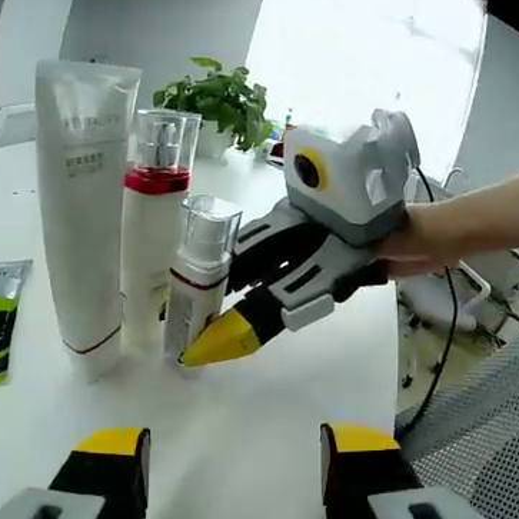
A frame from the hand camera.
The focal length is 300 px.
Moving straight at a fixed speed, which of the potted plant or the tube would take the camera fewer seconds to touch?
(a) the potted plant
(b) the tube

(b) the tube

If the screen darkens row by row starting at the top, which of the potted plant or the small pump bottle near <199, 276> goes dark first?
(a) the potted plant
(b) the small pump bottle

(a) the potted plant

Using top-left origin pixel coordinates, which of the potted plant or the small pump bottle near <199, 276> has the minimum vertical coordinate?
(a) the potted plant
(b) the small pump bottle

(a) the potted plant

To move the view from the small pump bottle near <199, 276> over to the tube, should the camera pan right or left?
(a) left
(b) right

(a) left

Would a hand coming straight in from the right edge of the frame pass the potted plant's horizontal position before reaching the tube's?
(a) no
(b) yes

(b) yes

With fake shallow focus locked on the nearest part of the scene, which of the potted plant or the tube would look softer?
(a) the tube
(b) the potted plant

(b) the potted plant

